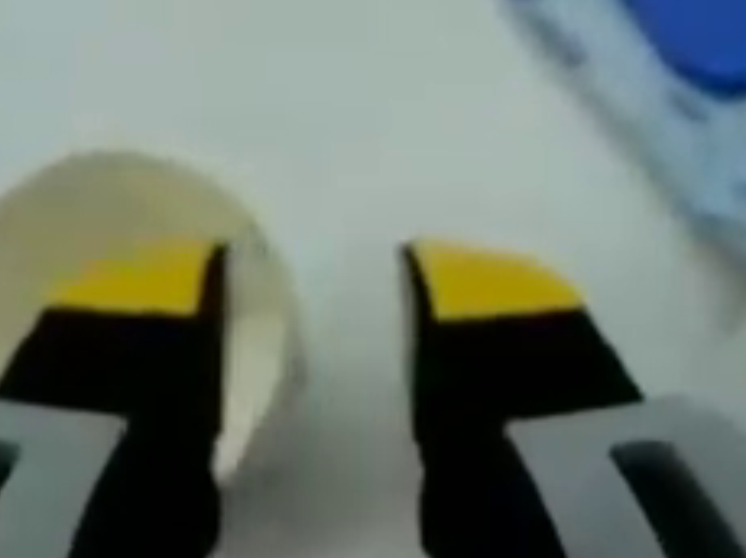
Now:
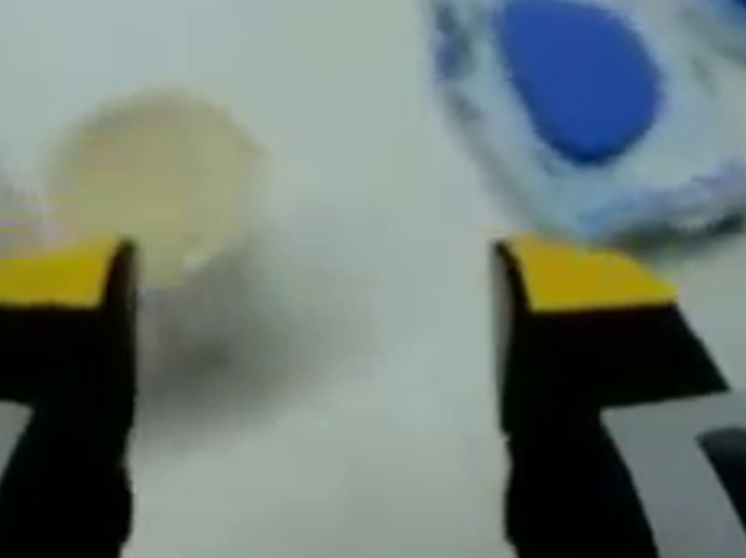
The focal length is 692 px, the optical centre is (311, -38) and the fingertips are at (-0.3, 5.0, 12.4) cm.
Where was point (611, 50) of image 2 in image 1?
out of view
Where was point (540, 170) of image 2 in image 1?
[681, 122]
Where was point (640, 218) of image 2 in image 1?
out of view
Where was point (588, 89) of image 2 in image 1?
out of view
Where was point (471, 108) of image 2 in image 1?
[564, 39]
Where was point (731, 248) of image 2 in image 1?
out of view
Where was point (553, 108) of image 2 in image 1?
[673, 22]
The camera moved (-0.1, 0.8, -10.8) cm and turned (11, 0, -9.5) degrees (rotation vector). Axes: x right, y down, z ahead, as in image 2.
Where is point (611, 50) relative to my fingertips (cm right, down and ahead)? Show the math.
Match in image 1: out of view, so can't triangulate
Depth ≈ 32.0 cm
Right of the camera ≈ 14.9 cm
Down from the camera ≈ 4.4 cm
Offset = (right, down, depth) − fingertips = (14.9, 4.4, 32.0) − (-0.3, 5.0, 12.4) = (15.2, -0.6, 19.6) cm
Would closing now pinch that exact spot? no
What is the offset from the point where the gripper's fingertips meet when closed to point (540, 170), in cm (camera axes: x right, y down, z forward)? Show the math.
Match in image 1: (681, 122)
Lens distortion: noticeable, but triangulation still works here
Corrected for the turn = (681, 122) rotated by (-11, 0, 9.5) degrees = (664, 335)
Parallax in y = 335 − 170 = 165 px
Pixels from centre = 335 − (-38) = 373 px
Depth = (focal length × move down − pixels from centre × move ahead) ÷ parallax = (692 × 0.8 − 373 × (-10.8)) ÷ 165 = (553.6 − (-4028.4)) ÷ 165 = 4582 ÷ 165 = 27.8 cm
Right of the camera ≈ 9.9 cm
Down from the camera ≈ 9.0 cm
Offset = (right, down, depth) − fingertips = (9.9, 9.0, 27.8) − (-0.3, 5.0, 12.4) = (10.2, 4.0, 15.4) cm
Would closing now pinch that exact spot? no
